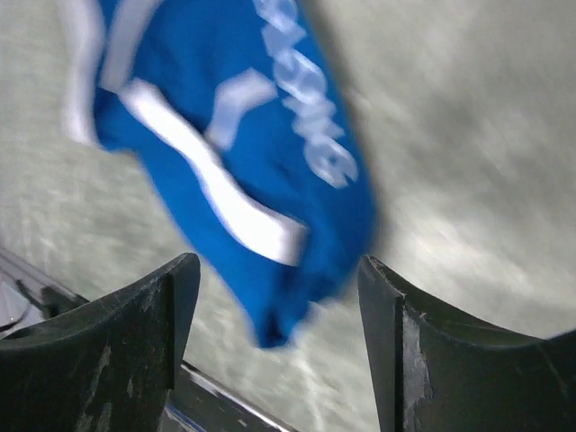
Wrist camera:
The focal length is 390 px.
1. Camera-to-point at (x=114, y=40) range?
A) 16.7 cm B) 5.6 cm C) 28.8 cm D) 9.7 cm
C)
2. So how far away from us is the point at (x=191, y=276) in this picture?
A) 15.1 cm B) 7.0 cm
A)
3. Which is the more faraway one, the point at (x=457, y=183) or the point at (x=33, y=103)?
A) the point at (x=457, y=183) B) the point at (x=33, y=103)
B)
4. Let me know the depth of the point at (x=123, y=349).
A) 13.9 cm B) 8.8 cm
B)
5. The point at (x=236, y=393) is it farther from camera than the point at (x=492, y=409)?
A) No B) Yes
B)
